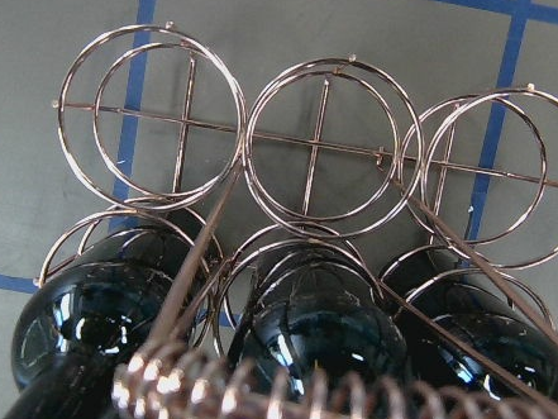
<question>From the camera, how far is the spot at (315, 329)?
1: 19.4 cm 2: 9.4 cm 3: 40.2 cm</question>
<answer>1</answer>
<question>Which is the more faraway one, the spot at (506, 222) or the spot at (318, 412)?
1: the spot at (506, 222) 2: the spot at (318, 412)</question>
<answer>1</answer>
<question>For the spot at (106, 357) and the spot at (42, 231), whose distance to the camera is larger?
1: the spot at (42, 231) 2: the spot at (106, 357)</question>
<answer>1</answer>
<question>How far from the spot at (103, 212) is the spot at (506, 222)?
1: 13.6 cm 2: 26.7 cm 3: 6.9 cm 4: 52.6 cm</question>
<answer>2</answer>
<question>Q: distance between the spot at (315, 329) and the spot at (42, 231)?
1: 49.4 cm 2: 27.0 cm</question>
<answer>2</answer>
